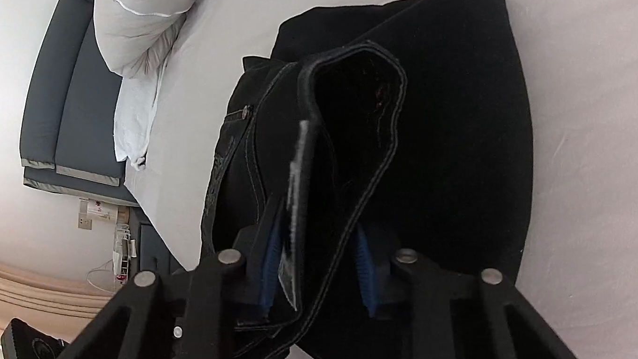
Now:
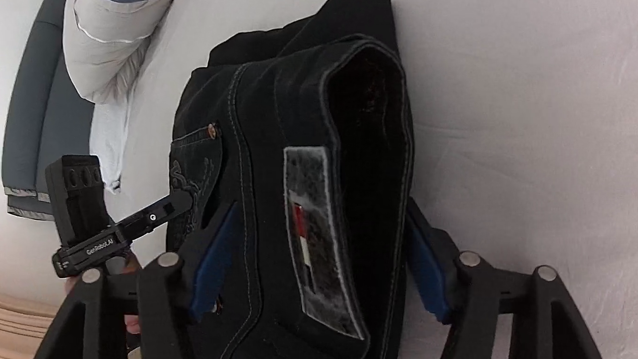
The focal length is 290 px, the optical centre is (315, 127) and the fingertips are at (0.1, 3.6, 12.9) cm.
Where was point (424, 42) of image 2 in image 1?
[540, 34]
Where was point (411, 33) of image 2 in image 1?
[526, 27]
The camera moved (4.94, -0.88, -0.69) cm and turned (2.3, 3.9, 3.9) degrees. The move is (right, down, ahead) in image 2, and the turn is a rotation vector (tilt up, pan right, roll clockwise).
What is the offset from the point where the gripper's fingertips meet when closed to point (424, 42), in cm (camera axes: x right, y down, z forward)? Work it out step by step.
Same point in image 1: (540, 34)
Lens distortion: too large to triangulate
Estimated depth ≈ 11.7 cm
Right of the camera ≈ 4.8 cm
Down from the camera ≈ -3.7 cm
From the fingertips = (right, down, depth) − fingertips = (4.8, -3.7, 11.7) − (0.1, 3.6, 12.9) = (4.7, -7.3, -1.2) cm
Would closing now pinch that exact spot? no
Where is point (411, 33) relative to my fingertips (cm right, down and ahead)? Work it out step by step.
Same point in image 1: (526, 27)
Lens distortion: too large to triangulate
Estimated depth ≈ 12.3 cm
Right of the camera ≈ 4.4 cm
Down from the camera ≈ -4.3 cm
From the fingertips = (right, down, depth) − fingertips = (4.4, -4.3, 12.3) − (0.1, 3.6, 12.9) = (4.3, -7.9, -0.6) cm
Would closing now pinch that exact spot? no
